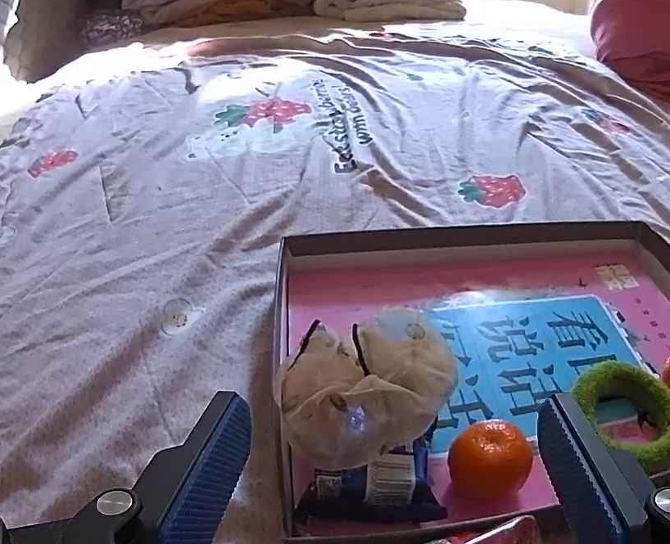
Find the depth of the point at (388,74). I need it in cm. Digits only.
70.7
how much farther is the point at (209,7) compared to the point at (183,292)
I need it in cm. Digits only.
74.4
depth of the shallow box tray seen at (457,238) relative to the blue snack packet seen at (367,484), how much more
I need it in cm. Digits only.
16.4
